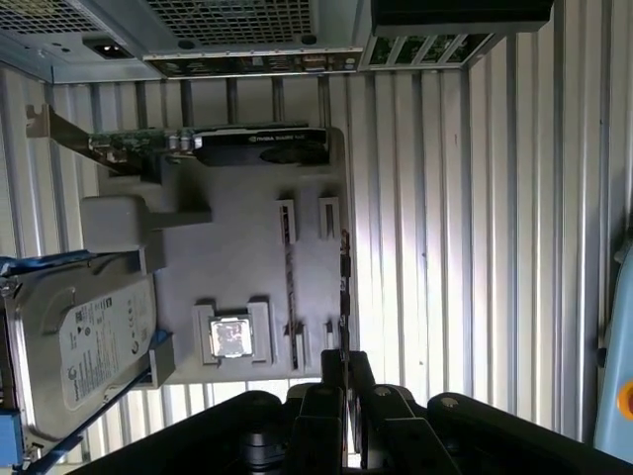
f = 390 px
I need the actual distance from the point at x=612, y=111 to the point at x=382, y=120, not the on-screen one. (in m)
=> 0.196 meters.
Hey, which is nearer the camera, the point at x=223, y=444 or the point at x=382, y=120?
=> The point at x=223, y=444.
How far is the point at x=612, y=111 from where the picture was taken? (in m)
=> 0.328 meters.
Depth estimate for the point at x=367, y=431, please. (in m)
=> 0.108 meters.
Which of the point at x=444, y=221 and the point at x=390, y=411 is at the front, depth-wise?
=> The point at x=390, y=411.
